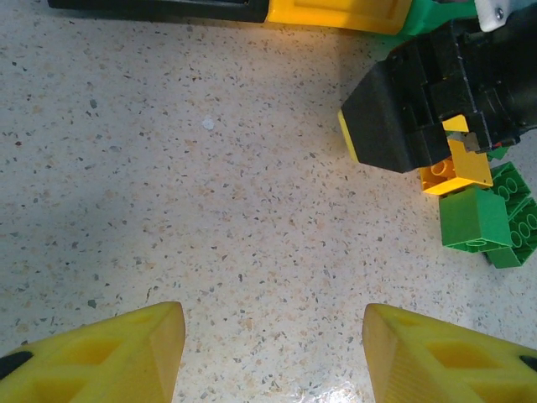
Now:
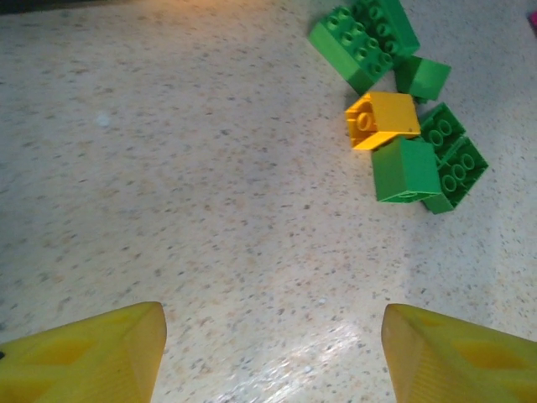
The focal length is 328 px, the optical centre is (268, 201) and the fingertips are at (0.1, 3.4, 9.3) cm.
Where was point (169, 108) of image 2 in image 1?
[266, 124]
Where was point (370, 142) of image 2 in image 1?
[441, 187]
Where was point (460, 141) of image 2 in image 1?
[525, 200]
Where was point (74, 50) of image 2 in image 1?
[192, 60]
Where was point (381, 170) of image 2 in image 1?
[450, 216]
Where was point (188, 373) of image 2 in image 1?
[258, 387]
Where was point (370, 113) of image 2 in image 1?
[447, 160]
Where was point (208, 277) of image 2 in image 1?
[286, 291]
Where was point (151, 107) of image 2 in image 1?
[251, 121]
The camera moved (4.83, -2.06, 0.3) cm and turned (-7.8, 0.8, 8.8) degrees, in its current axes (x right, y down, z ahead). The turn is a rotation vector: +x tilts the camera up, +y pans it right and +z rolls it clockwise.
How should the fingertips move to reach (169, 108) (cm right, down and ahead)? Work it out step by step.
In image 1: (266, 124)
Lens distortion: small
Corrected for the turn = (266, 124) rotated by (7.8, -0.8, -8.8) degrees = (245, 77)
Shift in x = 245 - 169 = 76 px
Pixels from centre = 245 - 268 = -23 px
Depth = (focal length · move right - pixels from centre · move ahead) / shift = (328 · 4.83 - (-23) · 0.3) / 76 = (1584.24 - (-6.9)) / 76 = 1591.14 / 76 = 20.9 cm
Right of the camera = (x - centre x) · depth / focal length = (169 - 268) · 20.9 / 328 = -6.3 cm
Down from the camera = (y - centre y) · depth / focal length = (108 - 201) · 20.9 / 328 = -5.9 cm
Offset = (right, down, depth) - fingertips = (-6.3, -5.9, 20.9) - (0.1, 3.4, 9.3) = (-6.4, -9.3, 11.6) cm
Between the fingers? no
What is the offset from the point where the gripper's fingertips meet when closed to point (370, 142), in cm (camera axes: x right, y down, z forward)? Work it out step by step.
In image 1: (441, 187)
Lens distortion: small
Corrected for the turn = (441, 187) rotated by (7.8, -0.8, -8.8) degrees = (431, 116)
Shift in x = 431 - 370 = 61 px
Pixels from centre = 431 - 268 = 163 px
Depth = (focal length · move right - pixels from centre · move ahead) / shift = (328 · 4.83 - 163 · 0.3) / 61 = (1584.24 - 48.9) / 61 = 1535.34 / 61 = 25.2 cm
Right of the camera = (x - centre x) · depth / focal length = (370 - 268) · 25.2 / 328 = 7.8 cm
Down from the camera = (y - centre y) · depth / focal length = (142 - 201) · 25.2 / 328 = -4.5 cm
Offset = (right, down, depth) - fingertips = (7.8, -4.5, 25.2) - (0.1, 3.4, 9.3) = (7.7, -7.9, 15.9) cm
Between the fingers? no
